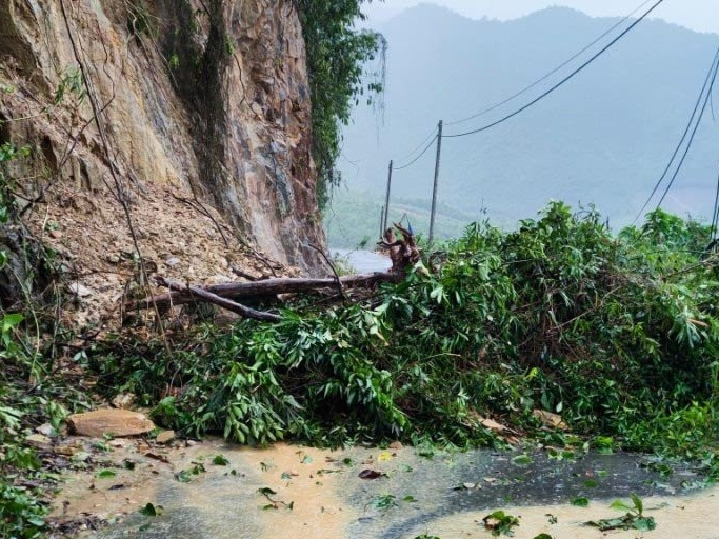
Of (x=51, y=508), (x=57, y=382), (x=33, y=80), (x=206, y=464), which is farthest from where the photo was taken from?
(x=33, y=80)

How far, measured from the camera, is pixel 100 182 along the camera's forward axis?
28.4 ft

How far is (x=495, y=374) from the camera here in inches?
262

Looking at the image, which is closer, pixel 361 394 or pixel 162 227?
pixel 361 394

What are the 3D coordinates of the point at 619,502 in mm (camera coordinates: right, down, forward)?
(1621, 1454, 4573)

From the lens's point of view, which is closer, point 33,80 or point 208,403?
point 208,403

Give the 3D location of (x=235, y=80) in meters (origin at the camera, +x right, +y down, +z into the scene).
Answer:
(-2.08, -3.17, 12.44)

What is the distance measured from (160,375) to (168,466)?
1515 mm

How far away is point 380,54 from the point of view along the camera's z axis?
18149 mm

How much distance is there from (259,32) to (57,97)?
19.9 ft

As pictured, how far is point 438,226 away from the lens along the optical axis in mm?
67240

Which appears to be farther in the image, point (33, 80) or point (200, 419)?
point (33, 80)

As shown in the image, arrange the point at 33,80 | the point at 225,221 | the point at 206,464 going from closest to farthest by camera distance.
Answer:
the point at 206,464, the point at 33,80, the point at 225,221

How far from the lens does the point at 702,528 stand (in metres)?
4.29

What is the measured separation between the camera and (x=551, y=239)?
7792 millimetres

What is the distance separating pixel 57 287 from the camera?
693 cm

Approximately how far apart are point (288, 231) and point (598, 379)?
298 inches

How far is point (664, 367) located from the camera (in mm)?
7116

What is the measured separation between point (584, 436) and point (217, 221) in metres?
5.79

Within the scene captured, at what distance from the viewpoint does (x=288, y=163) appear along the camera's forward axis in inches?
541

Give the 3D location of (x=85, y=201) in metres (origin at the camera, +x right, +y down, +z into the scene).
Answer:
(-3.04, -0.75, 8.27)

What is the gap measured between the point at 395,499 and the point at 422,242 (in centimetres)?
413

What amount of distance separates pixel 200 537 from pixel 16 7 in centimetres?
683
